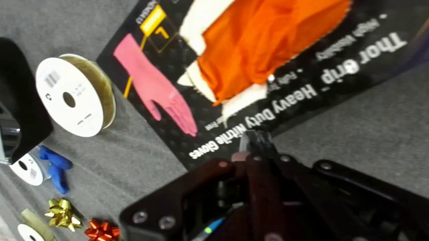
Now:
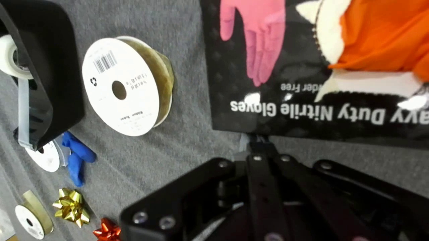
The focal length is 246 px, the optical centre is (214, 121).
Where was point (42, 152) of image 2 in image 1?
[25, 168]
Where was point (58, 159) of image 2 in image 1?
[40, 172]
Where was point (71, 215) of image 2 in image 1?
[63, 221]
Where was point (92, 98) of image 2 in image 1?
[51, 111]
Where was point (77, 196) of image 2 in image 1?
[65, 204]
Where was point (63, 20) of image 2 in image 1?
[14, 51]
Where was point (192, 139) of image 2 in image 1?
[139, 129]
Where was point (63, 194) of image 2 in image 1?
[52, 204]
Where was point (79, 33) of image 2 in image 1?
[30, 59]
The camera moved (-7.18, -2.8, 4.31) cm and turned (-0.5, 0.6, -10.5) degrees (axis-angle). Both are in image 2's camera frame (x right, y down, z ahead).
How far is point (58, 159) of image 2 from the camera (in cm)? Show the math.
In image 1: (40, 172)
Lens distortion: small
Corrected for the turn = (40, 172) rotated by (0.5, -0.6, 10.5) degrees = (30, 137)
Disparity in x = 30 - 58 = -28 px
Pixels from centre = 30 - 214 = -184 px
Depth = (focal length · move right - pixels from centre · move ahead) / disparity = (246 · (-7.18) - (-184) · 4.31) / (-28) = (-1766.28 - (-793.04)) / (-28) = -973.24 / (-28) = 34.8 cm
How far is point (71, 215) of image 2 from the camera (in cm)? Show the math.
In image 1: (63, 221)
Lens distortion: small
Corrected for the turn = (63, 221) rotated by (0.5, -0.6, 10.5) degrees = (44, 190)
Disparity in x = 44 - 71 = -27 px
Pixels from centre = 44 - 214 = -170 px
Depth = (focal length · move right - pixels from centre · move ahead) / disparity = (246 · (-7.18) - (-170) · 4.31) / (-27) = (-1766.28 - (-732.7)) / (-27) = -1033.58 / (-27) = 38.3 cm
